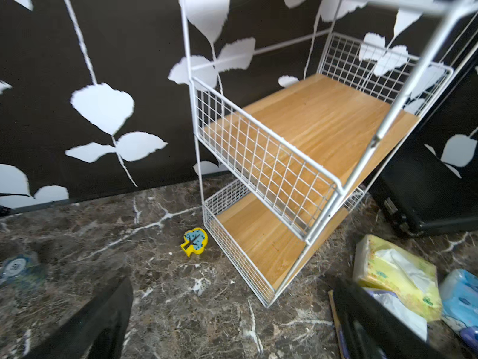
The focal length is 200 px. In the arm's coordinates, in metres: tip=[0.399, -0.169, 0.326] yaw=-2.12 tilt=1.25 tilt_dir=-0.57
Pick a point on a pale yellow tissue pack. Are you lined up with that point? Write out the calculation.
Pale yellow tissue pack: pixel (388, 268)
Going straight down, the gripper lands at: (223, 358)
Gap right in the picture ≈ 0.296 m
Gap up in the picture ≈ 0.114 m
Picture right, in the arm's axes = (cos(yaw), sin(yaw)) = (cos(-2.12), sin(-2.12)) = (-0.522, -0.853)
Picture up, in the arm's axes = (-sin(yaw), cos(yaw)) = (0.853, -0.522)
Move = gap right × picture right + gap up × picture up = 0.296 × (-0.522, -0.853) + 0.114 × (0.853, -0.522) = (-0.057, -0.312) m
Goal = tip + move = (0.399, -0.169) + (-0.057, -0.312) = (0.342, -0.481) m
Length of the move = √((-0.057)² + (-0.312)²) = 0.317 m
Lined up (within 0.02 m)? 0.317 ≥ 0.02, so no
